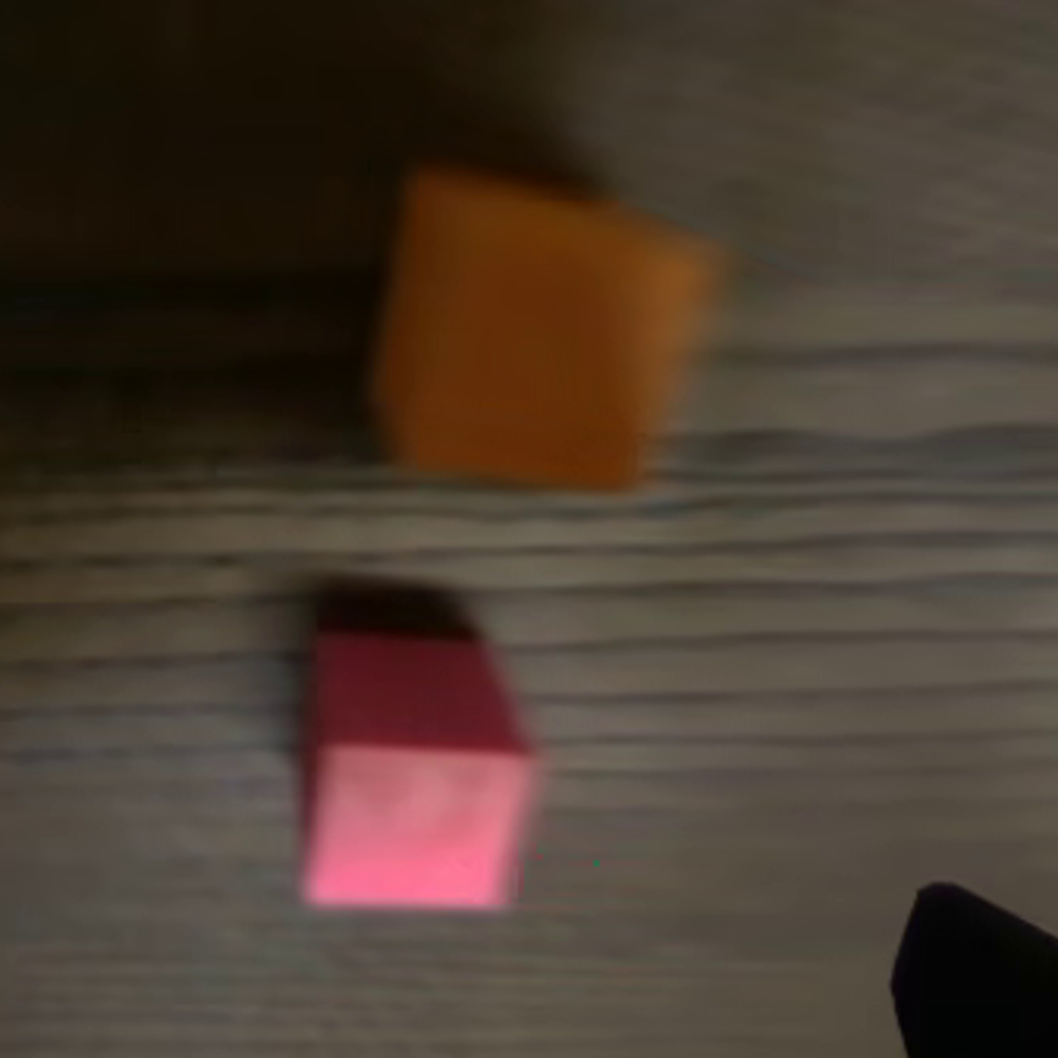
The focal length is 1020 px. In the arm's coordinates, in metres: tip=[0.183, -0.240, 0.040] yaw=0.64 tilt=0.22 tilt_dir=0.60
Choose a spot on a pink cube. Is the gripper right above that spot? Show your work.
Pink cube: pixel (415, 786)
Where the gripper would land: (359, 759)
Gap right in the image ≈ 0.007 m
Gap up in the image ≈ -0.004 m
Image right, in the arm's axes = (cos(yaw), sin(yaw)) = (cos(0.64), sin(0.64)) = (0.802, 0.597)
Image up, in the arm's axes = (-sin(yaw), cos(yaw)) = (-0.597, 0.802)
Move = gap right * image right + gap up * image up = 0.007 * (0.802, 0.597) + (-0.004) * (-0.597, 0.802) = (0.008, 0.001) m
Target = tip + move = (0.183, -0.240) + (0.008, 0.001) = (0.191, -0.239) m
Length of the move = sqrt(0.008^2 + 0.001^2) = 0.008 m
Lined up (within 0.02 m)? 0.008 < 0.02, so yes
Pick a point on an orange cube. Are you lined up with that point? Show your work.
Orange cube: pixel (538, 328)
Where the gripper would land: (359, 759)
Gap right in the image ≈ 0.020 m
Gap up in the image ≈ 0.051 m
Image right, in the arm's axes = (cos(yaw), sin(yaw)) = (cos(0.64), sin(0.64)) = (0.802, 0.597)
Image up, in the arm's axes = (-sin(yaw), cos(yaw)) = (-0.597, 0.802)
Move = gap right * image right + gap up * image up = 0.020 * (0.802, 0.597) + 0.051 * (-0.597, 0.802) = (-0.014, 0.053) m
Target = tip + move = (0.183, -0.240) + (-0.014, 0.053) = (0.169, -0.187) m
Length of the move = sqrt((-0.014)^2 + 0.053^2) = 0.055 m
Lined up (within 0.02 m)? 0.055 >= 0.02, so no
